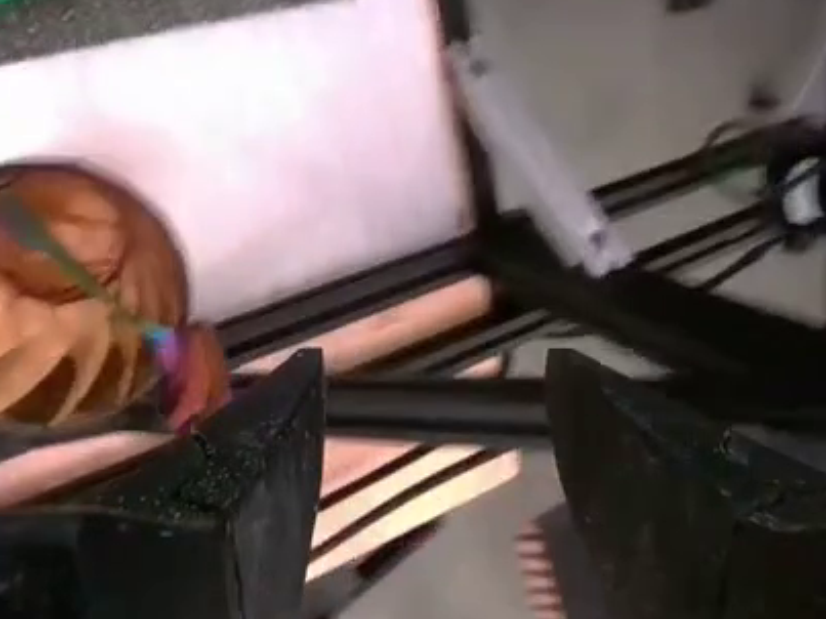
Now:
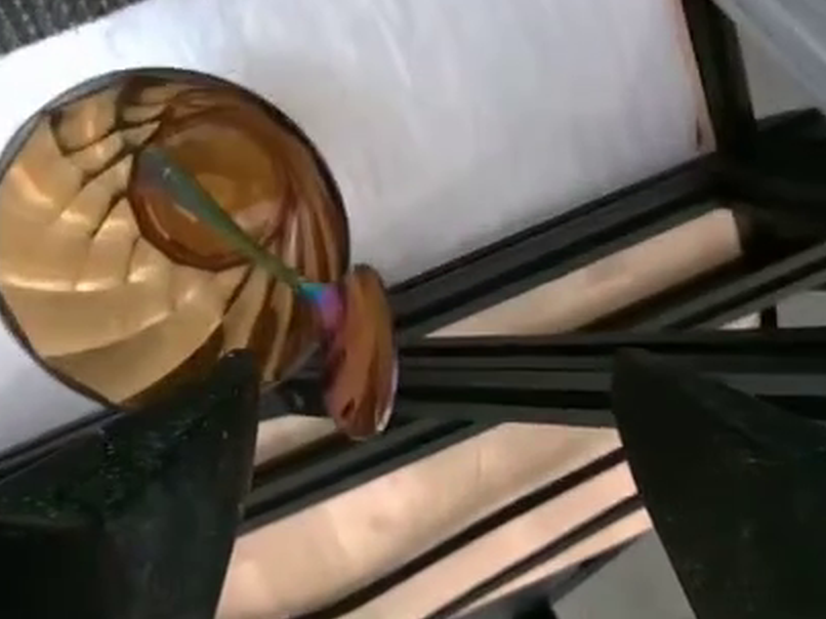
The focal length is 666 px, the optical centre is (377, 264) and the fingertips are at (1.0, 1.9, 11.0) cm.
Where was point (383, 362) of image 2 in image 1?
[218, 390]
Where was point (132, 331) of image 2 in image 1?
out of view
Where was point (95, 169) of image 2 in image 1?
out of view
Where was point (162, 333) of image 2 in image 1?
[13, 359]
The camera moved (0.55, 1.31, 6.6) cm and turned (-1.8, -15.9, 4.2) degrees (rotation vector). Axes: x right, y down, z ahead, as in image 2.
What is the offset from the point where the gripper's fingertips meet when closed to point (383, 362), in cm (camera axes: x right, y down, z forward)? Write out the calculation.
In image 1: (218, 390)
Lens distortion: too large to triangulate
Depth by eye ≈ 13.8 cm
Right of the camera = (x − centre x) × depth ÷ focal length = (383 − 377) × 13.8 ÷ 666 = 0.1 cm
Down from the camera = (y − centre y) × depth ÷ focal length = (362 − 264) × 13.8 ÷ 666 = 2.0 cm
Offset = (right, down, depth) − fingertips = (0.1, 2.0, 13.8) − (1.0, 1.9, 11.0) = (-0.9, 0.1, 2.8) cm
Between the fingers? no
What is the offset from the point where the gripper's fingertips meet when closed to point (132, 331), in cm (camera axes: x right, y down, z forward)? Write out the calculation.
In image 1: out of view, so can't triangulate
Depth by eye ≈ 17.0 cm
Right of the camera = (x − centre x) × depth ÷ focal length = (132 − 377) × 17.0 ÷ 666 = -6.3 cm
Down from the camera = (y − centre y) × depth ÷ focal length = (331 − 264) × 17.0 ÷ 666 = 1.7 cm
Offset = (right, down, depth) − fingertips = (-6.3, 1.7, 17.0) − (1.0, 1.9, 11.0) = (-7.3, -0.2, 6.0) cm
Between the fingers? no
